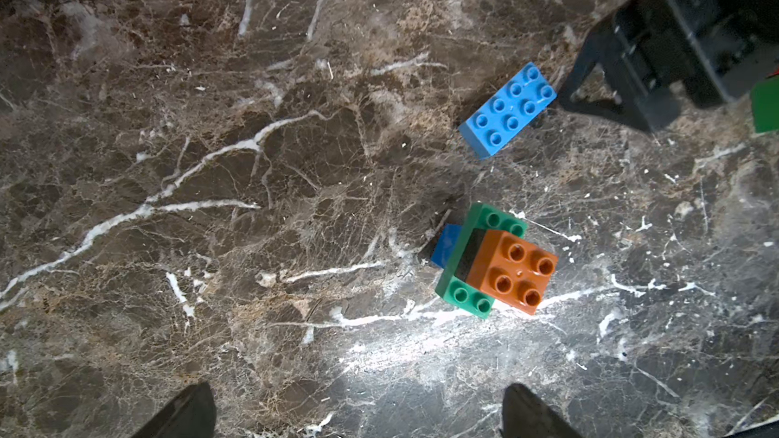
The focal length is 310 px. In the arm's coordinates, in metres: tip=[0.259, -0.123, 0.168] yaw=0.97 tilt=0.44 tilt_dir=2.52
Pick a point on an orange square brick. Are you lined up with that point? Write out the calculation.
Orange square brick: at (513, 272)
Going straight down, the gripper lands at: (352, 285)
Offset right in the picture ≈ 0.082 m
Offset up in the picture ≈ 0.025 m
Picture right, in the arm's axes = (cos(yaw), sin(yaw)) = (cos(0.97), sin(0.97)) = (0.565, 0.825)
Picture up, in the arm's axes = (-sin(yaw), cos(yaw)) = (-0.825, 0.565)
Move = offset right × picture right + offset up × picture up = 0.082 × (0.565, 0.825) + 0.025 × (-0.825, 0.565) = (0.026, 0.082) m
New position = tip + move = (0.259, -0.123) + (0.026, 0.082) = (0.285, -0.041) m
Length of the move = √(0.026² + 0.082²) = 0.086 m
Lined up (within 0.02 m)? 0.086 ≥ 0.02, so no
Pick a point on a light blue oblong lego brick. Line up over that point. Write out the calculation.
Light blue oblong lego brick: at (508, 111)
Going straight down, the gripper lands at: (352, 285)
Offset right in the picture ≈ 0.116 m
Offset up in the picture ≈ 0.124 m
Picture right, in the arm's axes = (cos(yaw), sin(yaw)) = (cos(0.97), sin(0.97)) = (0.565, 0.825)
Picture up, in the arm's axes = (-sin(yaw), cos(yaw)) = (-0.825, 0.565)
Move = offset right × picture right + offset up × picture up = 0.116 × (0.565, 0.825) + 0.124 × (-0.825, 0.565) = (-0.037, 0.166) m
New position = tip + move = (0.259, -0.123) + (-0.037, 0.166) = (0.222, 0.043) m
Length of the move = √((-0.037)² + 0.166²) = 0.170 m
Already lined up (within 0.02 m)? 0.170 ≥ 0.02, so no
